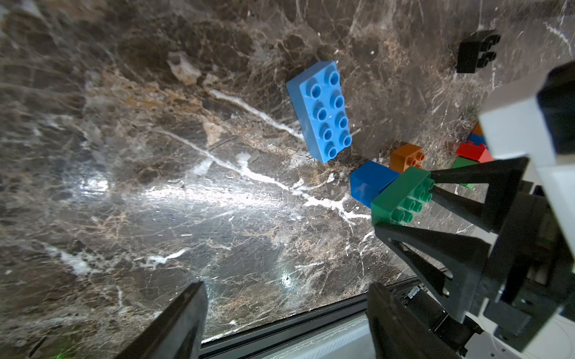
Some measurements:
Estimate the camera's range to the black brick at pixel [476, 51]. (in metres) 0.219 m, roughly.
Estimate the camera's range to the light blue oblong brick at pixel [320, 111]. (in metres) 0.144 m, roughly.
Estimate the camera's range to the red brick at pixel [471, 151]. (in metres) 0.319 m, roughly.
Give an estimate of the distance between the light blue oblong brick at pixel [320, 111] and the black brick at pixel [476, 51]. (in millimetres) Roughly 216 mm.
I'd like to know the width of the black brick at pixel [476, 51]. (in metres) I'd say 0.041 m.
